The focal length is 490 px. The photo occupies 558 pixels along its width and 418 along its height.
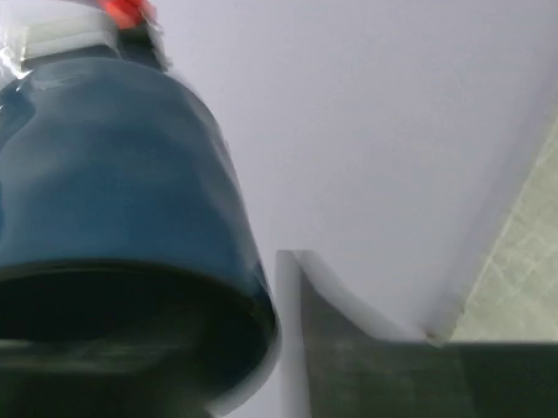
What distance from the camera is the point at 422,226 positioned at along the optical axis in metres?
0.76

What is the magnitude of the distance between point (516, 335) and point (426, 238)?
0.659 ft

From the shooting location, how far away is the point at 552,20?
65.8 centimetres

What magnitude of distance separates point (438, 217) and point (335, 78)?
0.884ft

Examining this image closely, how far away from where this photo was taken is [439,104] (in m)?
0.69

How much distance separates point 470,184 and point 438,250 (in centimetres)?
11.6

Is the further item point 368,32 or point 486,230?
point 486,230

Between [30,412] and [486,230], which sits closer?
[30,412]

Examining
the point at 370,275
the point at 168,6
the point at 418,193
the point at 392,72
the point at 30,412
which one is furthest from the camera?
the point at 370,275

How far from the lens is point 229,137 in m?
0.70

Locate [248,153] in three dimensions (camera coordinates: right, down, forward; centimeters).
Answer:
(-4.5, -8.0, 70.8)

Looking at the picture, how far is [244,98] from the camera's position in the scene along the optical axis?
26.75 inches

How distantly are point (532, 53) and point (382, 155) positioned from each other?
24.7cm

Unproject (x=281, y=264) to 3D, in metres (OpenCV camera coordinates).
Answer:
(0.004, 0.087, 0.776)

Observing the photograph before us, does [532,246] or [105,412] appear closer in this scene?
[105,412]

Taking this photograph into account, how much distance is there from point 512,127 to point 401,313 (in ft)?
1.12

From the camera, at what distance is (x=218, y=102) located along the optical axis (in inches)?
26.73

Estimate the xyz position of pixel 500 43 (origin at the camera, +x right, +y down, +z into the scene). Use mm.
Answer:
(306, -228, 667)

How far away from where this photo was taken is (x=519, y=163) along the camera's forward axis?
72.1cm

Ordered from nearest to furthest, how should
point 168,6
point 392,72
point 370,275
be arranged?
point 168,6 → point 392,72 → point 370,275

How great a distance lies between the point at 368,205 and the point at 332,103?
16.8 centimetres

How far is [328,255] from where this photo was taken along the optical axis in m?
0.77

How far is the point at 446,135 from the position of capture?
2.329ft
